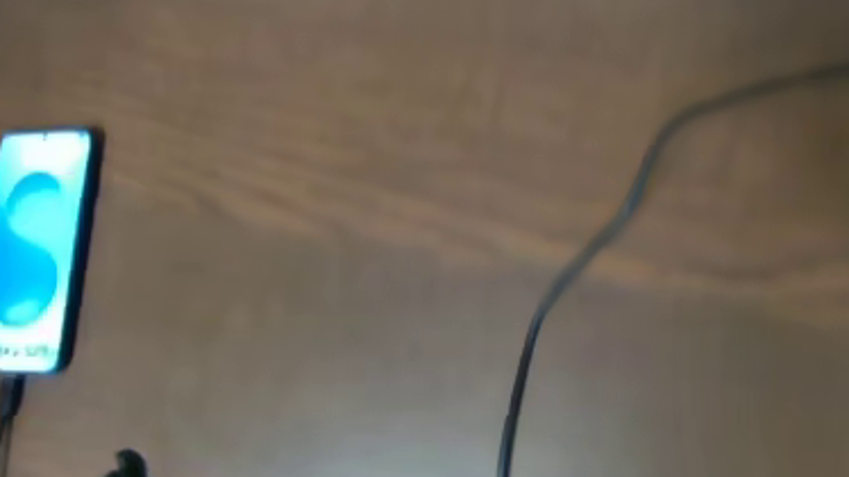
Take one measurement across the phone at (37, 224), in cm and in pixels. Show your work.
Real size: about 15.5 cm
Edge pixels: (14, 371), (52, 131)
Apparent size = sqrt((52 - 14)^2 + (371 - 131)^2) = 243 px
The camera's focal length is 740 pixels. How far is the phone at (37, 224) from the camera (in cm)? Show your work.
Distance = focal length * real size / apparent size = 740 * 15.5 / 243 = 47.2 cm
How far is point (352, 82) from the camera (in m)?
0.460
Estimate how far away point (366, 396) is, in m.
0.418
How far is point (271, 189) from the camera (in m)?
0.454
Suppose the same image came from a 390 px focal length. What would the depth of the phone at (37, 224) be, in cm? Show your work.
Distance = focal length * real size / apparent size = 390 * 15.5 / 243 = 24.9 cm
